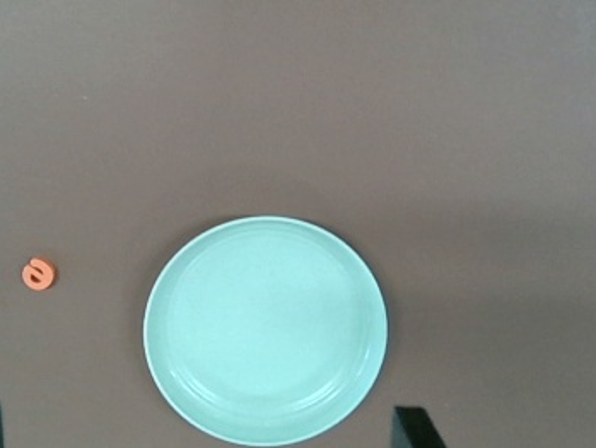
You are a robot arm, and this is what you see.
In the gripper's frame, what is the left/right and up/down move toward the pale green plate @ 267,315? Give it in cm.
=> Right: 3.2 cm and down: 9.9 cm
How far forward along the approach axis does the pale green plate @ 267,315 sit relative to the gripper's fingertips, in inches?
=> 15.1 in
